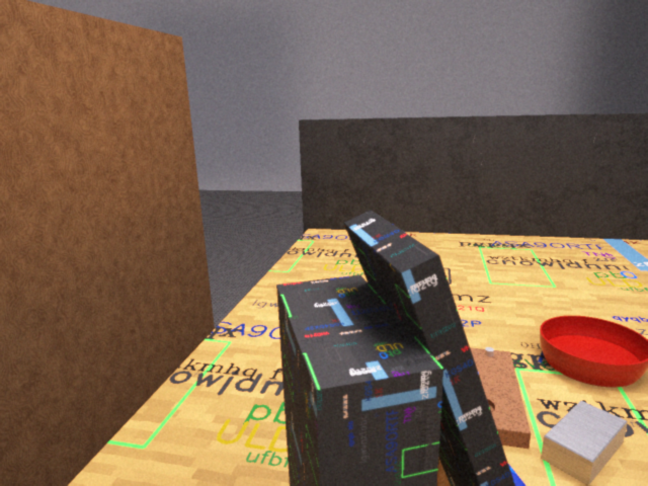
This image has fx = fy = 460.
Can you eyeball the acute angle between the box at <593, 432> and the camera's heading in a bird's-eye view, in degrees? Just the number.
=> 51
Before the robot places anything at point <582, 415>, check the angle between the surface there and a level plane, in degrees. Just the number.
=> 0
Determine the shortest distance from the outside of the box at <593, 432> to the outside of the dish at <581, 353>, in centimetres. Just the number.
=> 5.7
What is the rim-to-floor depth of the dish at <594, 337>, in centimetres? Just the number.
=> 2.2
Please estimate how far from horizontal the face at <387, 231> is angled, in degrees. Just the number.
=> 21
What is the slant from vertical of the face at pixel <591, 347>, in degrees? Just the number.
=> 90
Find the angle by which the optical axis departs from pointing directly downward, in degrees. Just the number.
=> 73
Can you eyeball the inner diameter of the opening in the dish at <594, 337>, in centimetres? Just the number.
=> 9.6
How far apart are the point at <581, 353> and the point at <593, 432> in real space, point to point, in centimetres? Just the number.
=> 14.8
